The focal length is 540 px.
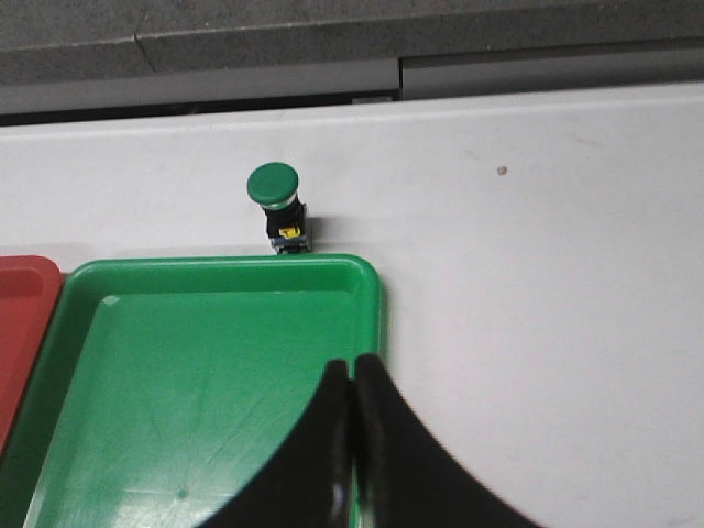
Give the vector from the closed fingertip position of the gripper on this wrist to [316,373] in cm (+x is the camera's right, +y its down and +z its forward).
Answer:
(-2.6, 5.6, 27.4)

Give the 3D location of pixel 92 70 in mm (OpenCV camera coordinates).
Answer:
(-235, -166, 502)

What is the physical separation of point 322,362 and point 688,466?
23.9cm

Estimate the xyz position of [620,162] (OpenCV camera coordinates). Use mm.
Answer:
(228, -74, 457)

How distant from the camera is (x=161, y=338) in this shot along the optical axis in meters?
0.42

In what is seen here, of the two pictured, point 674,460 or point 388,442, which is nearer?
point 388,442

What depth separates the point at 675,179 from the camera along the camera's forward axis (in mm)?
441

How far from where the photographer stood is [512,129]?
491 millimetres

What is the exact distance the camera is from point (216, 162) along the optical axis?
0.52 metres

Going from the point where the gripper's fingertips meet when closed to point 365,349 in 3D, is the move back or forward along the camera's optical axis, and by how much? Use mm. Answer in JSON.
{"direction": "forward", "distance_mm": 253}

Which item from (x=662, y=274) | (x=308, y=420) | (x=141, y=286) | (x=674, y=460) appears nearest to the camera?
(x=308, y=420)

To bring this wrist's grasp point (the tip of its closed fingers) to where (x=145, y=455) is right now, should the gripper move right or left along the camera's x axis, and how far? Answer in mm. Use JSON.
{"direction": "left", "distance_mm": 142}

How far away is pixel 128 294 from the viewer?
0.45 m

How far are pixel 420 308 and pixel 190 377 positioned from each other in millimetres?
178

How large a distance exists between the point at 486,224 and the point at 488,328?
0.09m

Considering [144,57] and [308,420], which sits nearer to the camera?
[308,420]

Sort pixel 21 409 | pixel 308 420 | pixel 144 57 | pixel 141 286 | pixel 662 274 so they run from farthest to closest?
1. pixel 144 57
2. pixel 141 286
3. pixel 662 274
4. pixel 21 409
5. pixel 308 420

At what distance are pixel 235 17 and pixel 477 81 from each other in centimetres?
22.8

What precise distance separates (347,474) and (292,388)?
1.061 ft

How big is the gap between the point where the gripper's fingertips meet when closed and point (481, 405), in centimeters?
27.3

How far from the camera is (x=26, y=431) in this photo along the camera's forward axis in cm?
36.8

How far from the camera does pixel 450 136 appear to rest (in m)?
0.50

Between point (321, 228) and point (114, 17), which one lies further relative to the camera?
point (114, 17)

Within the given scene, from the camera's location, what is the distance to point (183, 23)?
1.560 ft

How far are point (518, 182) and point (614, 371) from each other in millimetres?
170

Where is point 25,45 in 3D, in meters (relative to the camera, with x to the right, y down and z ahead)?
(-0.289, -0.184, 0.489)

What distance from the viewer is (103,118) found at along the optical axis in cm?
57.4
